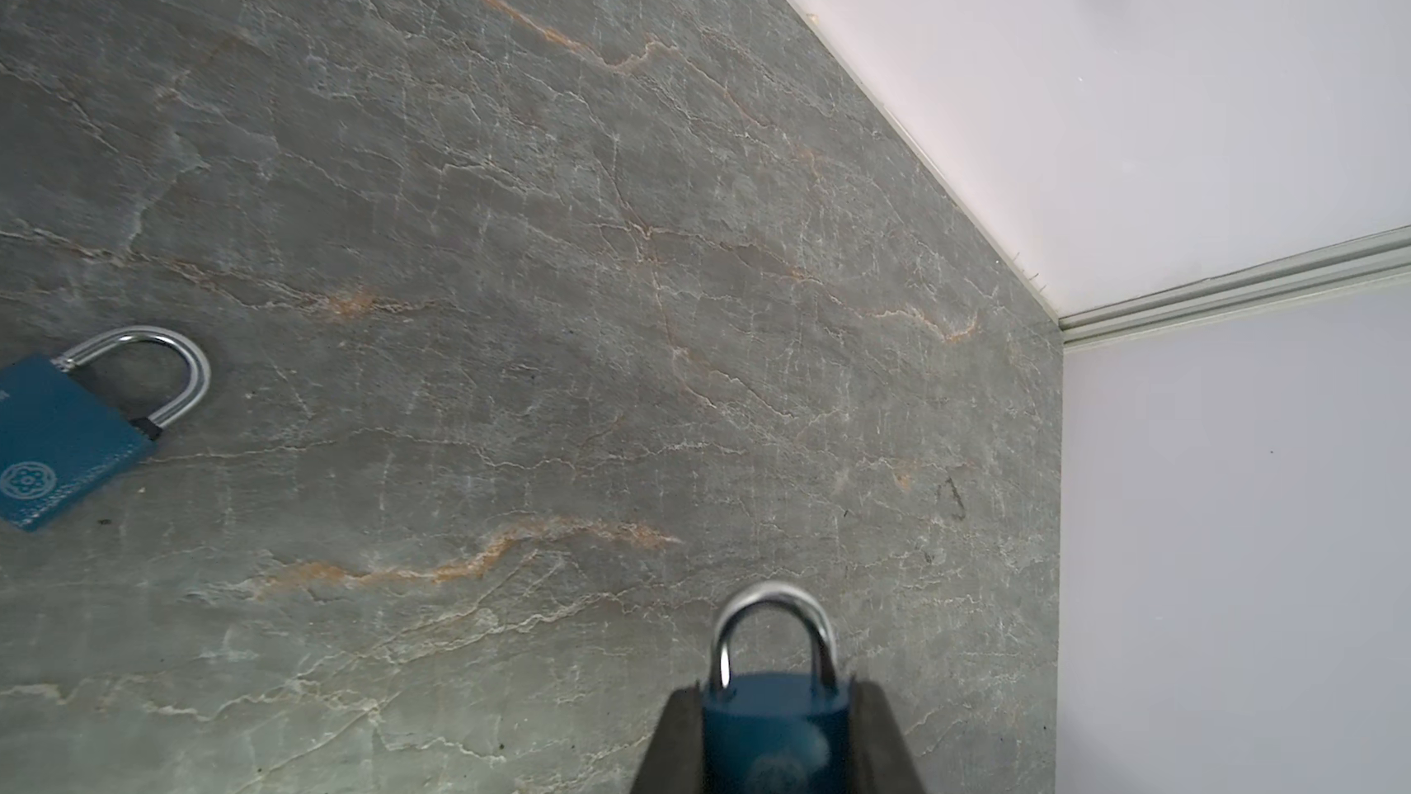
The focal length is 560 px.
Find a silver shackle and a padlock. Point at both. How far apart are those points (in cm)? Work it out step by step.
Silver shackle: pixel (139, 333), depth ≈ 18.4 cm
Padlock: pixel (772, 714), depth ≈ 8.3 cm
Difference in the image plane ≈ 21.8 cm
Depth difference = 18.4 − 8.3 = 10.1 cm
Total distance = √(difference in the image plane² + depth difference²) = √(21.8² + 10.1²) = 24.0 cm
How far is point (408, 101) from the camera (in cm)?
25.4
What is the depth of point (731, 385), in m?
0.356
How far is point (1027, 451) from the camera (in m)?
0.621
